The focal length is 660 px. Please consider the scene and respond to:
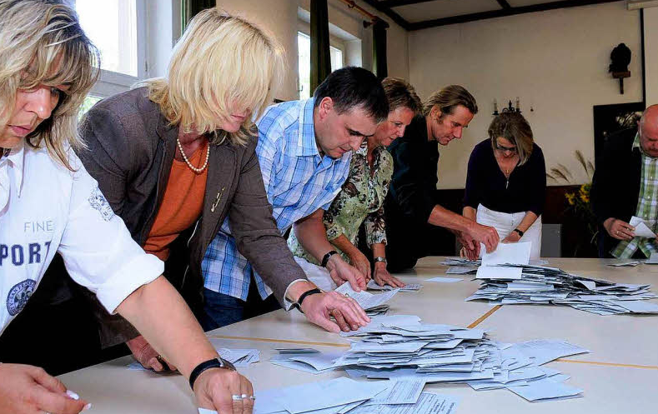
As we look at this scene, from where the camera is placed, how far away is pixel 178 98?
150 centimetres

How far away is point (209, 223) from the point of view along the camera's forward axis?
167 cm

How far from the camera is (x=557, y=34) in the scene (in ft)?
23.9

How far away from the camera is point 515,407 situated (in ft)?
3.39

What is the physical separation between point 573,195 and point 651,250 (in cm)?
368

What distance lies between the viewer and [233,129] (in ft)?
5.04

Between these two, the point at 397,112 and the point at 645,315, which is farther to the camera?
the point at 397,112

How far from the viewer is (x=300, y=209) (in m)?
2.22

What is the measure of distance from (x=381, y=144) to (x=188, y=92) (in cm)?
126

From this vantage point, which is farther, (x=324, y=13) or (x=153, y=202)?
(x=324, y=13)

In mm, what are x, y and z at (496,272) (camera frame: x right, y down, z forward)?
(619, 243, 2434)

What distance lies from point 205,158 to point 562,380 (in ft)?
3.19

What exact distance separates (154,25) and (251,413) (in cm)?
384

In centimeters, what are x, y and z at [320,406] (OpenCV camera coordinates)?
(-1, 31, 103)

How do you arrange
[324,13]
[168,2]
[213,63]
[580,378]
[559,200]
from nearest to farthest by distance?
[580,378] → [213,63] → [168,2] → [324,13] → [559,200]

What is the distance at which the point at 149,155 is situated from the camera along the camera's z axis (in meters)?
1.51

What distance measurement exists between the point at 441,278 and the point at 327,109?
1014mm

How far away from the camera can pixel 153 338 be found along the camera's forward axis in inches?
44.1

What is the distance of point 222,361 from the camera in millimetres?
1049

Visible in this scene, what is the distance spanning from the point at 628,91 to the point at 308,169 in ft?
19.5

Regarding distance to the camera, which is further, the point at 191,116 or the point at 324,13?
the point at 324,13

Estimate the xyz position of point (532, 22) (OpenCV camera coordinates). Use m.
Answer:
(2.28, -2.07, 7.40)

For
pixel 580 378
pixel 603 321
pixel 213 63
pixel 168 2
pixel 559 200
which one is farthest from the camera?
pixel 559 200
